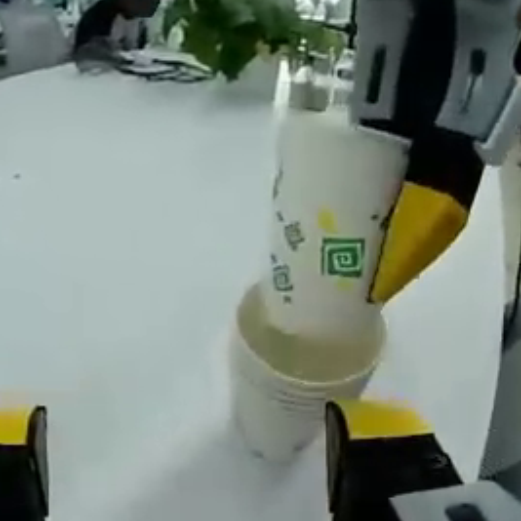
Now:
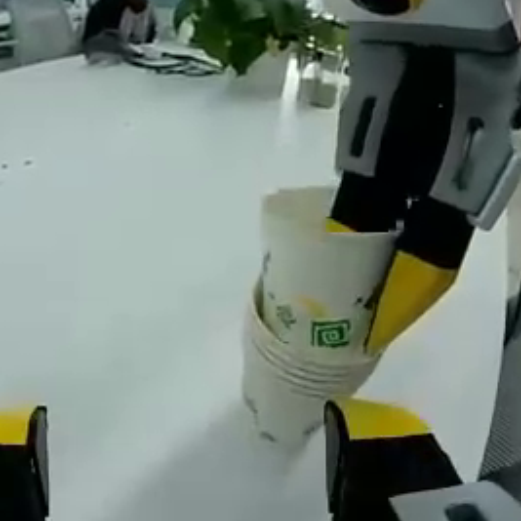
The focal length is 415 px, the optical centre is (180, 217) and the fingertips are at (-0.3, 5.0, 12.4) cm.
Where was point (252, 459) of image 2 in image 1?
[244, 474]
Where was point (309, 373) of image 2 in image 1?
[299, 389]
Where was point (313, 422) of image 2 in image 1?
[303, 438]
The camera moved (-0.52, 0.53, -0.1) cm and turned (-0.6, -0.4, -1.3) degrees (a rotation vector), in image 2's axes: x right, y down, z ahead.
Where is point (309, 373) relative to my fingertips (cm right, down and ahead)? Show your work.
Match in image 1: (299, 389)
Lens distortion: large, but it mostly cancels out here
Without the rotation = (299, 389) rotated by (0.6, 0.4, 1.3) degrees = (298, 387)
Disparity in y = 387 − 373 = 14 px
Pixels from centre = 387 − 217 = 170 px
Depth = (focal length × move down − pixels from centre × move ahead) ÷ disparity = (415 × 0.53 − 170 × (-0.1)) ÷ 14 = (219.95 − (-17)) ÷ 14 = 236.95 ÷ 14 = 16.9 cm
Right of the camera ≈ 5.8 cm
Down from the camera ≈ 7.0 cm
Offset = (right, down, depth) − fingertips = (5.8, 7.0, 16.9) − (-0.3, 5.0, 12.4) = (6.1, 2.0, 4.5) cm
If I closed now, would that point be between the fingertips? no
